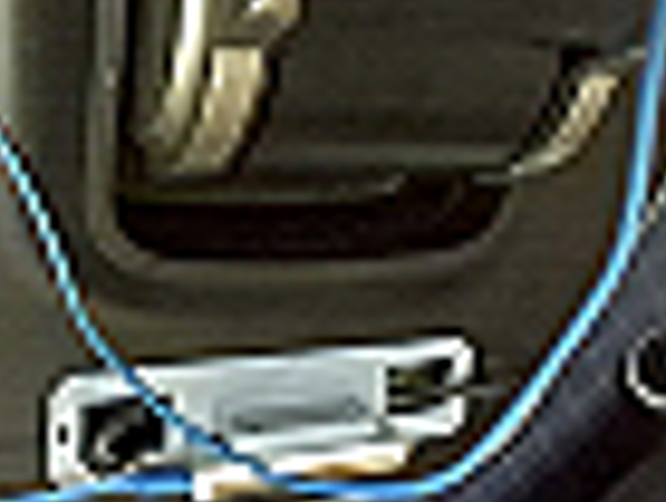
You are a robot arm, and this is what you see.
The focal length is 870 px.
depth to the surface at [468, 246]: 16 inches.
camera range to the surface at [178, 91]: 11 inches.
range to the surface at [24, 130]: 13 inches.
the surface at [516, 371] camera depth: 19 inches.
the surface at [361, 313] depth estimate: 17 inches.
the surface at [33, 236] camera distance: 13 inches.
